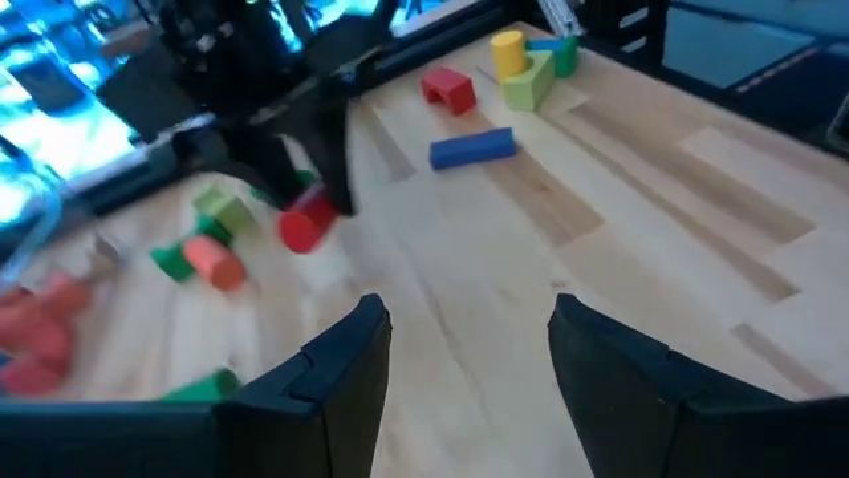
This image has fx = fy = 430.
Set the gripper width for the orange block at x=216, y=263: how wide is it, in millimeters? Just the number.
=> 27
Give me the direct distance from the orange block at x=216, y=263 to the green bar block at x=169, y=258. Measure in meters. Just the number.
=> 0.063
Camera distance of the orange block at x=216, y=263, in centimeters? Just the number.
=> 34.8
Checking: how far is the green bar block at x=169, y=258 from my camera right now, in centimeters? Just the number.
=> 37.5
